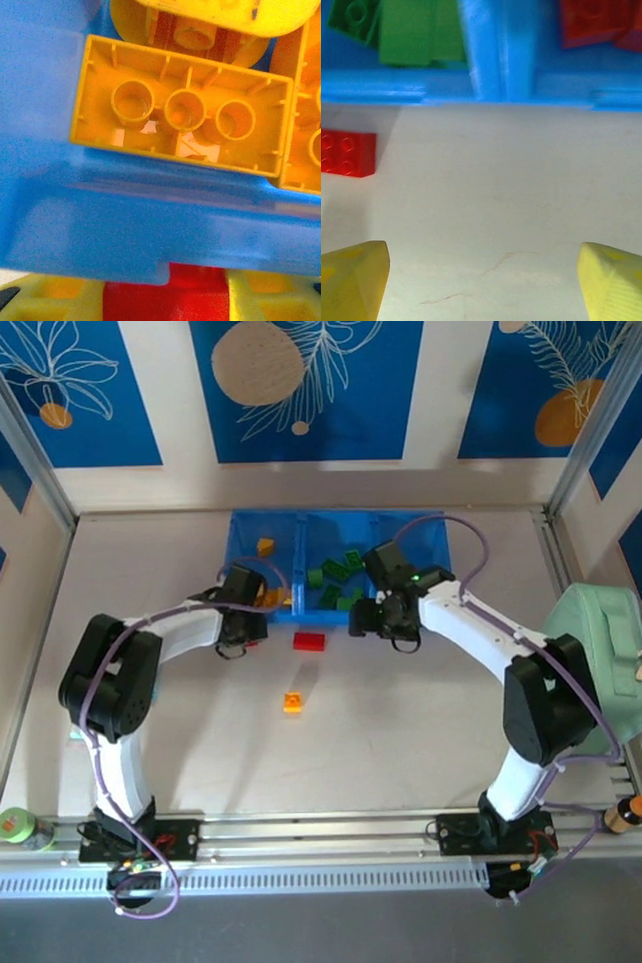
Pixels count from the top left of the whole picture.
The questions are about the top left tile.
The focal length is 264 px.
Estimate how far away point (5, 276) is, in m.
0.095
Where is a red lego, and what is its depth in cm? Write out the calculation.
Location: (167, 301)
Endpoints: (103, 292), (228, 292)
Apparent size = 228 - 103 = 125 px
True size: about 3.3 cm
Depth = focal length * true size / apparent size = 264 * 3.3 / 125 = 7.0 cm
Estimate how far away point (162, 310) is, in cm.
6.8
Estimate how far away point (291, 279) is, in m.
0.067
